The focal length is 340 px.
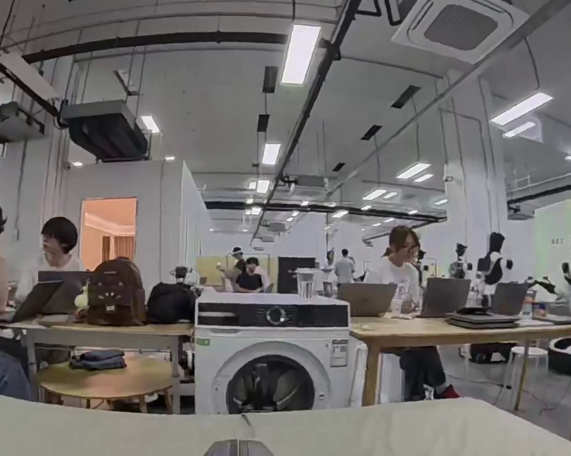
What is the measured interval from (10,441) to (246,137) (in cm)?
767.0

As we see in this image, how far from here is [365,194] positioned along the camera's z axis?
28.097ft

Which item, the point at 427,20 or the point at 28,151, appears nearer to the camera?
the point at 427,20

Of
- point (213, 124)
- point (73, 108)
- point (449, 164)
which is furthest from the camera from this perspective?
point (213, 124)

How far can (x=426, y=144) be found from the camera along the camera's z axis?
7.241 m

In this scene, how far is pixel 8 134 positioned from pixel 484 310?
663.7cm

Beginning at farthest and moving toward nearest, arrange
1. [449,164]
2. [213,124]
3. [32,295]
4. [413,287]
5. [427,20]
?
[213,124] → [449,164] → [427,20] → [413,287] → [32,295]

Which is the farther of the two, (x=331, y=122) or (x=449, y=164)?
(x=331, y=122)

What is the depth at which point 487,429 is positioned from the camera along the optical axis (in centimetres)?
66.3

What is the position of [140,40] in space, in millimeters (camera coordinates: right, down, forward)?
(-1558, -2251, 3444)

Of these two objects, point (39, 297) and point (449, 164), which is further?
point (449, 164)

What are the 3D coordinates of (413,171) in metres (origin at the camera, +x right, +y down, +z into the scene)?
(2.782, -1.297, 7.228)

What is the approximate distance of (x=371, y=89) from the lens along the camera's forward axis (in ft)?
22.836

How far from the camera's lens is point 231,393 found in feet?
3.812

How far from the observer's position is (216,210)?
7.747 metres

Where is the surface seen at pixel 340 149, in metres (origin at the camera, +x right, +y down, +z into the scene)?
(1.399, -1.985, 8.531)

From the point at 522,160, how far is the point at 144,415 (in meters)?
8.703

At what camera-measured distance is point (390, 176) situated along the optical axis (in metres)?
8.295

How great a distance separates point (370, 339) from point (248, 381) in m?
0.486

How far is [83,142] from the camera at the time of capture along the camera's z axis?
493.7cm

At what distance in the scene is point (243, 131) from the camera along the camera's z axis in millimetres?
7575

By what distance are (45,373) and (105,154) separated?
505.6 cm

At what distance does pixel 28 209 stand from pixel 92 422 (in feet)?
18.950
